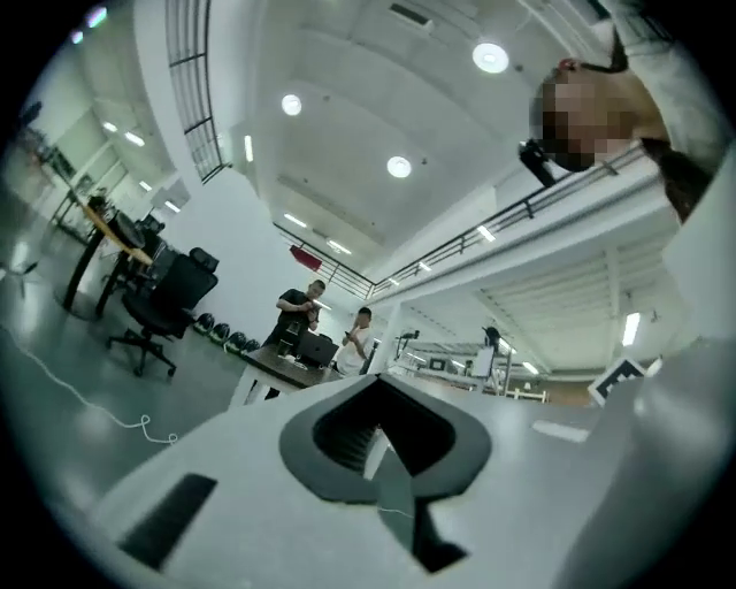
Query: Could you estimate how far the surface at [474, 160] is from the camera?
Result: 3241 mm
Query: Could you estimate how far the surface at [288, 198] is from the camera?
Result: 6589 mm
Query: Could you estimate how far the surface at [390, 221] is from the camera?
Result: 5911 mm
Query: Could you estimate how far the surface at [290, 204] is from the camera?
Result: 6864 mm
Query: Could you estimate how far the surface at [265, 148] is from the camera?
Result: 4509 mm
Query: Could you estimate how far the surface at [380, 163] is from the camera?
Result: 4272 mm
